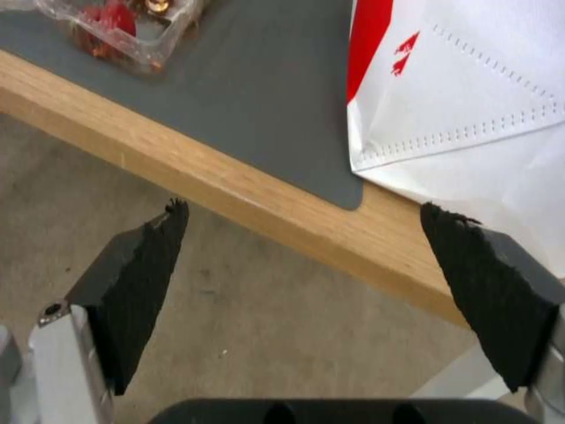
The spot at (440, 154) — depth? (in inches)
Roughly 8.3 in.
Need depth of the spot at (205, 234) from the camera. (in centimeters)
Roughly 112.3 cm.
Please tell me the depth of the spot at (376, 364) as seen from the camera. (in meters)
Roughly 1.074 m.
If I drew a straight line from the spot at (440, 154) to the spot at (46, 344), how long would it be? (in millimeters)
Roughly 230 mm.
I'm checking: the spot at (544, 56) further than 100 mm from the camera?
Yes.
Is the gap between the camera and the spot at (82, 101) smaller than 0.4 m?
Yes.
